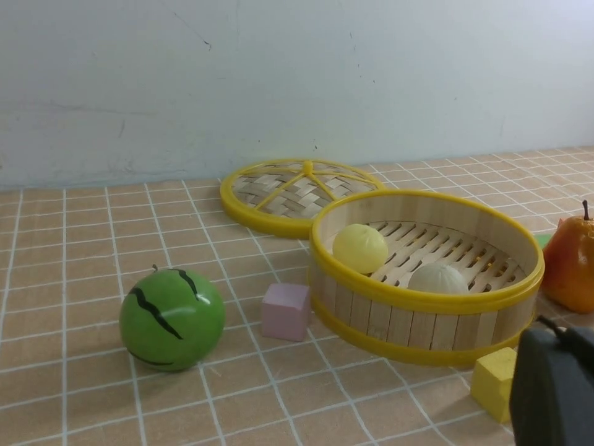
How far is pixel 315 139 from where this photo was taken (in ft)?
2.76

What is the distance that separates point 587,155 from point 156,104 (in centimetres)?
76.8

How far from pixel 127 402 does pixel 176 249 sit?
22.8cm

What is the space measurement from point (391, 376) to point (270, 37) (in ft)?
1.61

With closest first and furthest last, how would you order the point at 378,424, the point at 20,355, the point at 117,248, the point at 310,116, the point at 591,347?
the point at 591,347, the point at 378,424, the point at 20,355, the point at 117,248, the point at 310,116

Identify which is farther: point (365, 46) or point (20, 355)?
point (365, 46)

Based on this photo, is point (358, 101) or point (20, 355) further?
point (358, 101)

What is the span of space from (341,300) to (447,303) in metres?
0.09

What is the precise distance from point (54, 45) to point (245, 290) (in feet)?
1.23

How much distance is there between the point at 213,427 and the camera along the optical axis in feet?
1.30

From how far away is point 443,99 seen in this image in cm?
88.7

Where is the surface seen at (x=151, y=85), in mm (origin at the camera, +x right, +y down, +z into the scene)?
(-183, -175, 729)

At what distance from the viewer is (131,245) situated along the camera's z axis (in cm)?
62.3

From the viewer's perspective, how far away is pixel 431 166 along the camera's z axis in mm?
906

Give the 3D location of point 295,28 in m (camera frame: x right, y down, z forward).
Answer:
(-0.002, -0.261, 0.755)

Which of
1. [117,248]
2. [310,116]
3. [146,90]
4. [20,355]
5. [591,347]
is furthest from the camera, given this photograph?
[310,116]

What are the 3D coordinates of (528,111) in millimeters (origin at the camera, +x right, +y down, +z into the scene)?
(406, -196, 958)

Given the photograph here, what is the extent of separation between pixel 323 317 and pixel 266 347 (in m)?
0.06

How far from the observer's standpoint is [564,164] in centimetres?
95.5

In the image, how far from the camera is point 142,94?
72.9cm

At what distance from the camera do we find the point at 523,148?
0.99 metres

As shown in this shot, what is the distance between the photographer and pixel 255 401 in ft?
1.37

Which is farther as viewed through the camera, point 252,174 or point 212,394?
point 252,174
